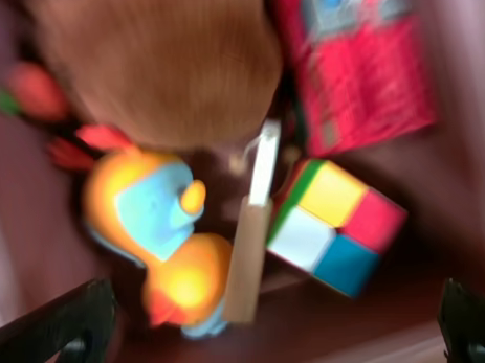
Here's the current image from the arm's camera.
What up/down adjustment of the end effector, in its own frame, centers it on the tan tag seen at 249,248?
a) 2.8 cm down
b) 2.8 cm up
a
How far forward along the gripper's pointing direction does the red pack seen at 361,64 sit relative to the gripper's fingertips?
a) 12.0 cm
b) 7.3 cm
b
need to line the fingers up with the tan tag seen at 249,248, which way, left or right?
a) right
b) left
b
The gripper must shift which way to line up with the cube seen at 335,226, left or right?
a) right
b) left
a
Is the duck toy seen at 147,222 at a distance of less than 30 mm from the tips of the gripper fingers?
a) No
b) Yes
a
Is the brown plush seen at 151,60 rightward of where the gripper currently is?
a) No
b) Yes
a
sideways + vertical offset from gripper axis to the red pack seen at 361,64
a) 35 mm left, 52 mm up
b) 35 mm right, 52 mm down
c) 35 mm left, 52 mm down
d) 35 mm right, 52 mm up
d
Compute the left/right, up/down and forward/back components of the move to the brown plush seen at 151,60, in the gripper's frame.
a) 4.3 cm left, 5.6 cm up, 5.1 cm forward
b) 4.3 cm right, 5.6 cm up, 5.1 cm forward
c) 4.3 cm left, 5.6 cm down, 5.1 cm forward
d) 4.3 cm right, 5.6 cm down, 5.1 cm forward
a
